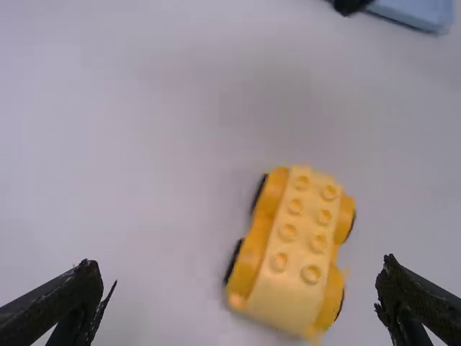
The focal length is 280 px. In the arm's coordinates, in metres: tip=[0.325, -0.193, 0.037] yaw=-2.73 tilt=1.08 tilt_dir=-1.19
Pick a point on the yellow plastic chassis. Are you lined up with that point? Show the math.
Yellow plastic chassis: at (297, 249)
Spot straight below the gripper: (229, 315)
Offset right in the image ≈ 0.032 m
Offset up in the image ≈ 0.024 m
Image right, in the arm's axes = (cos(yaw), sin(yaw)) = (cos(-2.73), sin(-2.73)) = (-0.916, -0.400)
Image up, in the arm's axes = (-sin(yaw), cos(yaw)) = (0.400, -0.916)
Move = offset right × image right + offset up × image up = 0.032 × (-0.916, -0.400) + 0.024 × (0.400, -0.916) = (-0.020, -0.035) m
Target = tip + move = (0.325, -0.193) + (-0.020, -0.035) = (0.305, -0.228) m
Length of the move = √((-0.020)² + (-0.035)²) = 0.040 m
Lined up (within 0.02 m)? 0.040 ≥ 0.02, so no
